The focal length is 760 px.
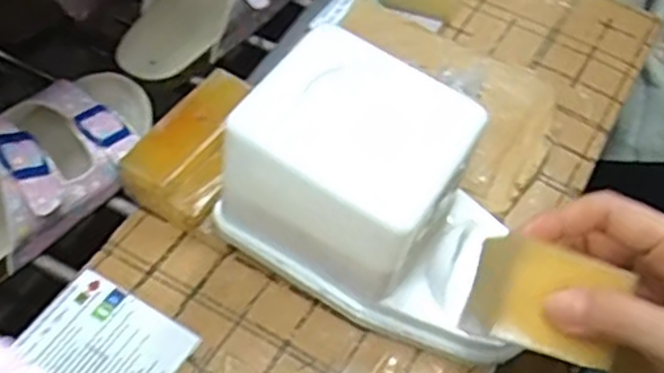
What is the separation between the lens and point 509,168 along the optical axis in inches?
19.28

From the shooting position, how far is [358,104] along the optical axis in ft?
1.272

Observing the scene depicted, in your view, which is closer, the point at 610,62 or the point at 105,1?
the point at 610,62

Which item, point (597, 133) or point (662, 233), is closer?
point (662, 233)

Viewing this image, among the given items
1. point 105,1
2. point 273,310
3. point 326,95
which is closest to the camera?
point 326,95

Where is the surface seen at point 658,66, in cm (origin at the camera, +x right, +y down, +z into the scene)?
(32.0, -11.8, 74.1)

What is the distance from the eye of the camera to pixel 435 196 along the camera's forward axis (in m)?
0.367

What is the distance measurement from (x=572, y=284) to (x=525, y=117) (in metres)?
0.228

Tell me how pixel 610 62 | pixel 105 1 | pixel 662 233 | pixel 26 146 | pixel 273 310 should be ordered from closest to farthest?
pixel 662 233, pixel 273 310, pixel 26 146, pixel 610 62, pixel 105 1

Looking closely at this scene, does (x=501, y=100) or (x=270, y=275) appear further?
(x=501, y=100)

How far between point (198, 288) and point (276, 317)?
4.9 cm

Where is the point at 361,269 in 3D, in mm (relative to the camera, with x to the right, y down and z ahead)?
(15, 43, 391)

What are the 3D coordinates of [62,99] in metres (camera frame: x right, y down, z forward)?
(-0.190, -0.061, 0.536)

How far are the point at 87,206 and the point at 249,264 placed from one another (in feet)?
0.442

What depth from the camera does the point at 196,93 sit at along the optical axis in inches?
19.10

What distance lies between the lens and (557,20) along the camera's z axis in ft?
1.940

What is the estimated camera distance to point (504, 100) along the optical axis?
0.515m

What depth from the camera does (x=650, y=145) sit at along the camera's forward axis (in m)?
0.735

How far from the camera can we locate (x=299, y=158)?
0.360 metres

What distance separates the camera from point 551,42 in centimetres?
57.9

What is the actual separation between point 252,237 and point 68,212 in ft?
0.488

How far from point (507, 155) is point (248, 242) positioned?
18.0 centimetres

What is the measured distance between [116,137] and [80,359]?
17.5 centimetres
